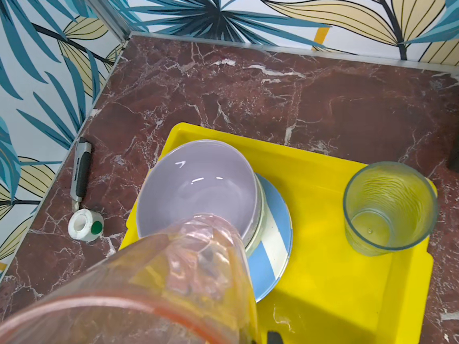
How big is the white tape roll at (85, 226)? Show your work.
Real size ≈ 6.3 cm
Edge pixels: (69, 221), (102, 229)
Apparent size = √((102 − 69)² + (229 − 221)²) = 34 px
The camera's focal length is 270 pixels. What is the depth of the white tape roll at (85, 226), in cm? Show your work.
Distance = focal length × real size / apparent size = 270 × 6.3 / 34 = 50.0 cm
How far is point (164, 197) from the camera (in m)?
0.36
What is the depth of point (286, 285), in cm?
39.6
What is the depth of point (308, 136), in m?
0.47
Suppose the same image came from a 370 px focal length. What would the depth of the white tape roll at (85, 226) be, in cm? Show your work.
Distance = focal length × real size / apparent size = 370 × 6.3 / 34 = 68.6 cm
